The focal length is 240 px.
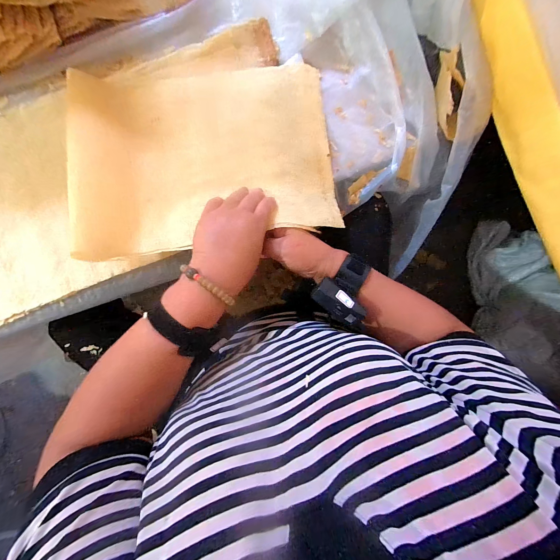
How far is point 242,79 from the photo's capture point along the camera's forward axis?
35.9cm

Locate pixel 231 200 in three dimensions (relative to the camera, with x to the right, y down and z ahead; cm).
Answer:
(-6.3, -10.3, 31.1)

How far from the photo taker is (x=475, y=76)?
0.32 metres

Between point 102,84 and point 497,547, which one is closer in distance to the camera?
point 497,547

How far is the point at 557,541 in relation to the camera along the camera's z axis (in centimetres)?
12.5

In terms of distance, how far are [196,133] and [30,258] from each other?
30.8 centimetres

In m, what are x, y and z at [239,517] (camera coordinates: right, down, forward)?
(-0.025, 0.150, 0.151)

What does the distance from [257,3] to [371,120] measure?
23.0 cm

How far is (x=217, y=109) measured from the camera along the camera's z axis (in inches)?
14.33

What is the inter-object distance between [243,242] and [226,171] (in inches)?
6.18

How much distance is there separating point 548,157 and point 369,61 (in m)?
0.28

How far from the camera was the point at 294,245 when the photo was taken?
31.8cm

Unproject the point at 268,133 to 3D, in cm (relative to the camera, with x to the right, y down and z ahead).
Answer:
(-1.8, -22.1, 36.2)

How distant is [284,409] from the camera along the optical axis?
218mm

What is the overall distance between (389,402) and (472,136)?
389mm

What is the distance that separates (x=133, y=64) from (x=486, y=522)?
607 millimetres

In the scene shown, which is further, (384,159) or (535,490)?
(384,159)

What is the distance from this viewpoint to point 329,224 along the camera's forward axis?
0.34 m

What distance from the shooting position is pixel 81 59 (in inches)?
13.77

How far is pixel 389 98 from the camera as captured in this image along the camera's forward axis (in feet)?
1.23

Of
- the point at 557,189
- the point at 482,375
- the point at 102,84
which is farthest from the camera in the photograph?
the point at 102,84

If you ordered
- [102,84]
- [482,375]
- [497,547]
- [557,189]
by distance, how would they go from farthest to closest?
[102,84] > [557,189] > [482,375] > [497,547]

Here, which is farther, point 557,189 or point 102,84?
point 102,84
